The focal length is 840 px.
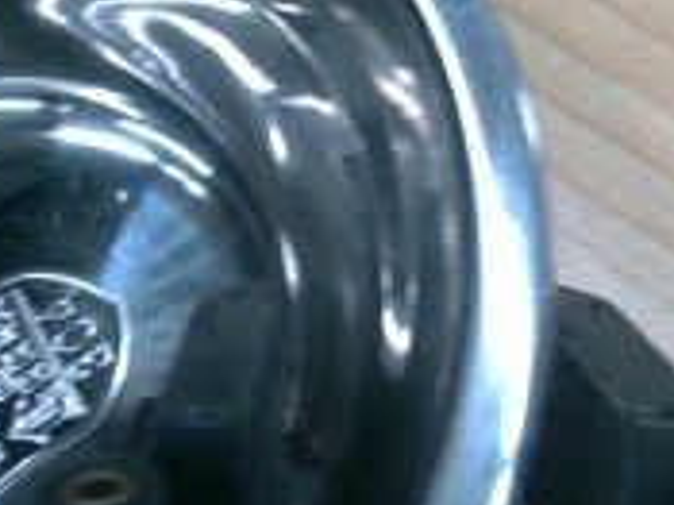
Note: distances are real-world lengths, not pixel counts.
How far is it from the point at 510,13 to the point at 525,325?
82 mm

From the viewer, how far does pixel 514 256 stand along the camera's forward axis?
0.248 ft

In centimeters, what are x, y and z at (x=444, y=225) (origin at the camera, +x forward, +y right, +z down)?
(7.0, 0.9, -0.2)

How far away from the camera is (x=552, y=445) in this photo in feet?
0.270

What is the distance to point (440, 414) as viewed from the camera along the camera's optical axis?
0.219 ft

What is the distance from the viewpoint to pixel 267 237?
0.321 ft

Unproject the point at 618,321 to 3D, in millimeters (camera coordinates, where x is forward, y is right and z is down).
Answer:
(86, 29, 7)

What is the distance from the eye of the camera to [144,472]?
67 millimetres

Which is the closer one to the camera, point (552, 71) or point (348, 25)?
point (348, 25)

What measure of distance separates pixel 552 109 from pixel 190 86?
58 mm

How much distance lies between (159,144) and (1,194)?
0.023 metres

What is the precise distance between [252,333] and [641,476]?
38 mm

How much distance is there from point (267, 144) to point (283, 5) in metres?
0.015

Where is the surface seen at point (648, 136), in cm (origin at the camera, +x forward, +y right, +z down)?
(12.6, 4.6, -1.7)

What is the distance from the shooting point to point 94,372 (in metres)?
0.100

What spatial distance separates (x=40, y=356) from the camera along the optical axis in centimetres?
10.1

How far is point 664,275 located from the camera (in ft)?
0.386

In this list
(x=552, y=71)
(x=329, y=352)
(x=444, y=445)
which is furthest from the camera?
(x=552, y=71)

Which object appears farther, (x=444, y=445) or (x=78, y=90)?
(x=78, y=90)

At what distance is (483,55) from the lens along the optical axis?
3.18 inches

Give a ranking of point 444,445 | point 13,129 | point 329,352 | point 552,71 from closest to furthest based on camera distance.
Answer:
point 444,445
point 329,352
point 13,129
point 552,71

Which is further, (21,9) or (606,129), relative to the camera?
(606,129)
